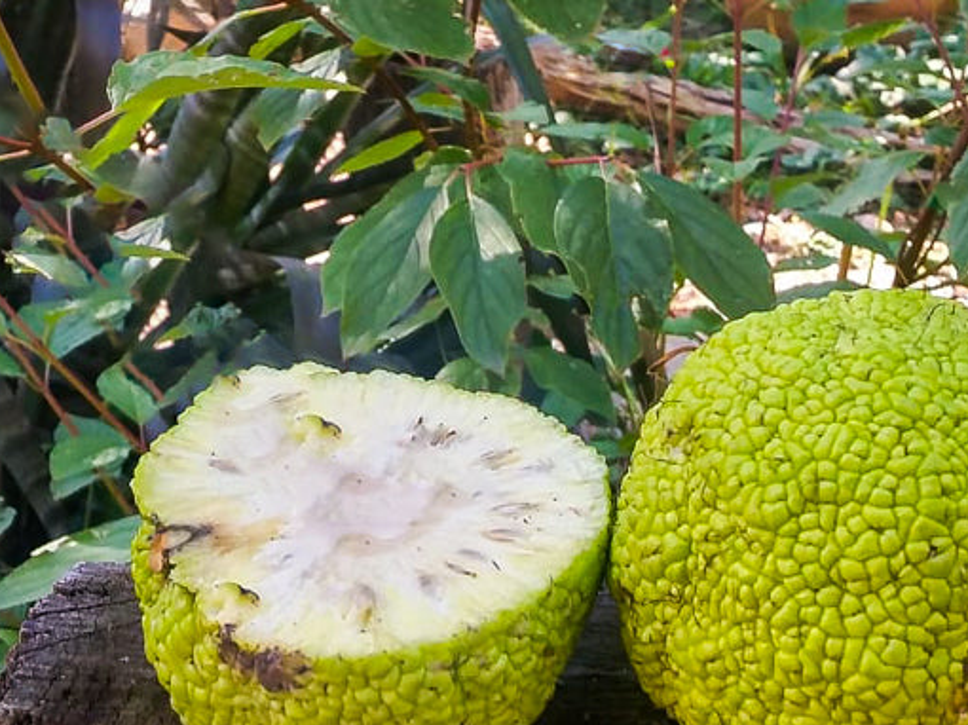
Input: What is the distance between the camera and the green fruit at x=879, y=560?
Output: About 14.2 in.
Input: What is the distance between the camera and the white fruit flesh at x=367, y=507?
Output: About 16.0 in.
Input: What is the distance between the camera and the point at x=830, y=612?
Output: About 14.3 in.
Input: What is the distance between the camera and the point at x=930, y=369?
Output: About 15.0 in.
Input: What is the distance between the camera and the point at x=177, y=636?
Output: About 15.0 in.
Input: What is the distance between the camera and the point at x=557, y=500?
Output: About 16.0 in.
